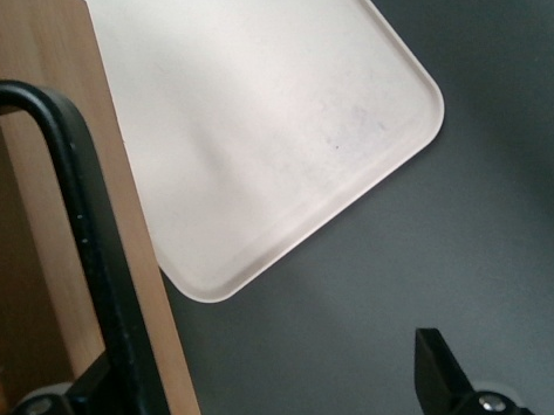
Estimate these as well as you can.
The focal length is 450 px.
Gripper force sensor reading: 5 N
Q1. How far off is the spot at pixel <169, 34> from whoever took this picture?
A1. ~37.0 cm

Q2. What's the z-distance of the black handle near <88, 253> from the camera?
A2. ~11.9 cm

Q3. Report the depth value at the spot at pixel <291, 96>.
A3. ~36.4 cm

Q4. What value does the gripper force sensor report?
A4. 5 N.

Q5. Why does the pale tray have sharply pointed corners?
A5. The corners of the pale tray are rounded, not sharply pointed.

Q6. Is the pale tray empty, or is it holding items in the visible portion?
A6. Visibly empty.

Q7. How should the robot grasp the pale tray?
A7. Grip it by its raised rim.

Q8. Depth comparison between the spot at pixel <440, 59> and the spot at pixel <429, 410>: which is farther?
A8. the spot at pixel <440, 59>

